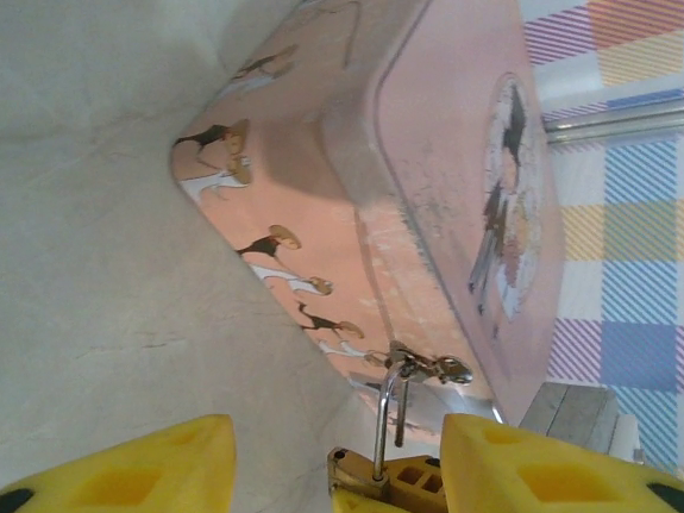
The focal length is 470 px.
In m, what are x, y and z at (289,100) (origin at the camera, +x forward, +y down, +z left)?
(0.142, -0.047, 0.016)

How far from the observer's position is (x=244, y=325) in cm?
19.9

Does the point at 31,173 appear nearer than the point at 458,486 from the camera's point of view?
No

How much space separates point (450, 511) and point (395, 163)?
3.44 inches

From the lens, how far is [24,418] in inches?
5.08

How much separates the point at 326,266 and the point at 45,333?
91 millimetres

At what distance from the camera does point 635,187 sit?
68.9 cm

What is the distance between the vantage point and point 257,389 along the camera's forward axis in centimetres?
20.5

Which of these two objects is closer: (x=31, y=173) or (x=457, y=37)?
(x=31, y=173)

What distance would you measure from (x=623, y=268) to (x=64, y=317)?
72.4 cm

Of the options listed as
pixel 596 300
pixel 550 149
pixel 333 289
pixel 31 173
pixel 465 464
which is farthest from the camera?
pixel 550 149

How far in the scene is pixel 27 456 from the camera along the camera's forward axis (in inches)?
5.10

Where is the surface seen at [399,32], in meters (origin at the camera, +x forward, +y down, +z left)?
(0.142, -0.068, -0.017)

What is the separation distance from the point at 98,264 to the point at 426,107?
11.6 cm

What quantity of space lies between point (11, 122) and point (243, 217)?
2.90 inches

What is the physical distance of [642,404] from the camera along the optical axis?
622 millimetres

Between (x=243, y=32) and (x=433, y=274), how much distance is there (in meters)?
0.133

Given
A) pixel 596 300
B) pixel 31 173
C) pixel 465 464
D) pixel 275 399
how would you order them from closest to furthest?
pixel 465 464 < pixel 31 173 < pixel 275 399 < pixel 596 300

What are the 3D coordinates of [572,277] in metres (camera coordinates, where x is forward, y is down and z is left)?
(0.707, 0.032, -0.348)

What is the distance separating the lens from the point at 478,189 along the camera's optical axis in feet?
0.627

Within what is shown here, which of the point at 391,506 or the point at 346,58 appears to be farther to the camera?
the point at 391,506

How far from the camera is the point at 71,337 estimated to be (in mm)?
140

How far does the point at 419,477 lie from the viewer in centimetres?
21.5
